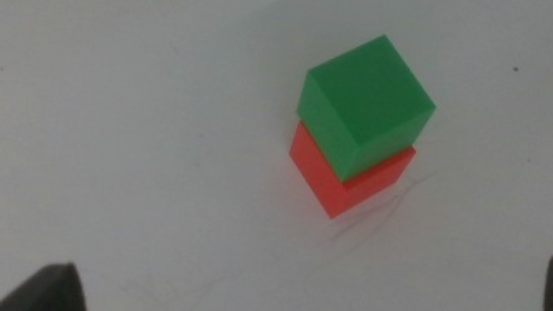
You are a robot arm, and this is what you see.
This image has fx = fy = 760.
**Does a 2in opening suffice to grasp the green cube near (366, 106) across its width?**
No.

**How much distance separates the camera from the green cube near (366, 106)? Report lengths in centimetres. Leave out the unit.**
37.9

